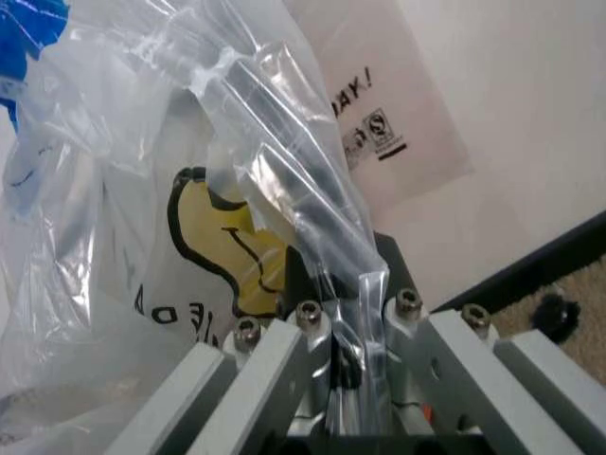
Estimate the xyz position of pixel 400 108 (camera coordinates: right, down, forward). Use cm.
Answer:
(9.9, -8.9, 30.2)

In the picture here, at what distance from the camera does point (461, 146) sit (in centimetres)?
29.5

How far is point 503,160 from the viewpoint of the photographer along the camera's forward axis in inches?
13.76

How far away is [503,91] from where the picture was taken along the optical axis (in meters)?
0.32

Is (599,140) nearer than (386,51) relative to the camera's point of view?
No

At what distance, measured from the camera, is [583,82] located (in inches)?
12.06

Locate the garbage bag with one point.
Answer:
[190, 191]

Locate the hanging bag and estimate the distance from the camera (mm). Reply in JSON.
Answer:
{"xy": [379, 104], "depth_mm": 308}

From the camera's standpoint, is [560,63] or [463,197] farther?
[463,197]

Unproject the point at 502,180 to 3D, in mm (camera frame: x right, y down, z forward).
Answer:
(240, -43, 360)

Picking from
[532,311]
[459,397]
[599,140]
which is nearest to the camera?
[459,397]

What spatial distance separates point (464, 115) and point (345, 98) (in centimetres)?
13.2

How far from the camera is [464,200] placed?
0.38 metres

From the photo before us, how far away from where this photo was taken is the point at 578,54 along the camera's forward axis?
0.29 m

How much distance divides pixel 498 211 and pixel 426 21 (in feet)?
0.66

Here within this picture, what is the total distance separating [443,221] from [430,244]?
3.0cm

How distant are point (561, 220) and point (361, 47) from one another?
1.010 feet

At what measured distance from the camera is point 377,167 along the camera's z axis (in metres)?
0.35

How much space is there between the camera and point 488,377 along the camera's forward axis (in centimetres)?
6.4
